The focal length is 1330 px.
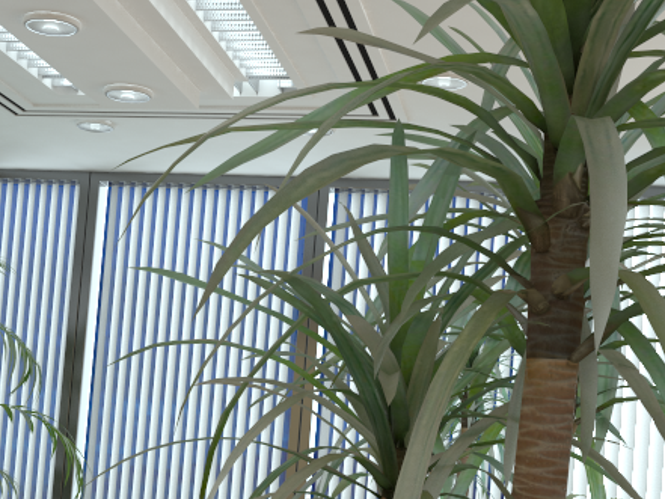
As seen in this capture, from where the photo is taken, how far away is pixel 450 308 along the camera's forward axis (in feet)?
4.18

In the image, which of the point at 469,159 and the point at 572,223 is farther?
the point at 572,223

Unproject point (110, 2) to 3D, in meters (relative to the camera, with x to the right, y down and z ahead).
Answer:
(-0.82, -0.91, 4.94)

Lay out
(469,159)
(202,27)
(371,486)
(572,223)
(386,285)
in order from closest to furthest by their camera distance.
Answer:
(469,159), (572,223), (386,285), (202,27), (371,486)

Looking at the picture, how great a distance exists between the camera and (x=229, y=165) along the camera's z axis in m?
1.42

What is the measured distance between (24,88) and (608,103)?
19.2 ft

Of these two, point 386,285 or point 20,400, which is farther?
point 20,400

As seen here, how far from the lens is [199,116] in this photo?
7.01 metres

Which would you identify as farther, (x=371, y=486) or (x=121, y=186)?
(x=121, y=186)

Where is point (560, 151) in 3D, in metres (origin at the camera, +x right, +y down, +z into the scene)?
(0.19, -0.08, 1.15)

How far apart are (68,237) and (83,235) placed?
0.23 metres

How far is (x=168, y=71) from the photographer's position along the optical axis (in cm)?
569

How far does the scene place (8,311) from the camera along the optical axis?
8711 mm

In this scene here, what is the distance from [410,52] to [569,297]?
0.28 metres

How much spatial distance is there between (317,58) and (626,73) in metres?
1.31

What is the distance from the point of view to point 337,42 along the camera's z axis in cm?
569

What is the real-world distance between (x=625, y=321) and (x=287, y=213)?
7.35m

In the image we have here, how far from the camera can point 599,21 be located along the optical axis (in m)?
1.15

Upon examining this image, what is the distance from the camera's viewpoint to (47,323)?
8.69 meters

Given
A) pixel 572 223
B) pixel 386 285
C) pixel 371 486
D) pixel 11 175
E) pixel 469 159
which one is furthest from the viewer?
pixel 11 175

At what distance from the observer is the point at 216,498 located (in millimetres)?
8321

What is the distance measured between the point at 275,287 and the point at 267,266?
731 centimetres

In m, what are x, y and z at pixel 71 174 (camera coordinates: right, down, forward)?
(-1.71, -0.50, 8.67)
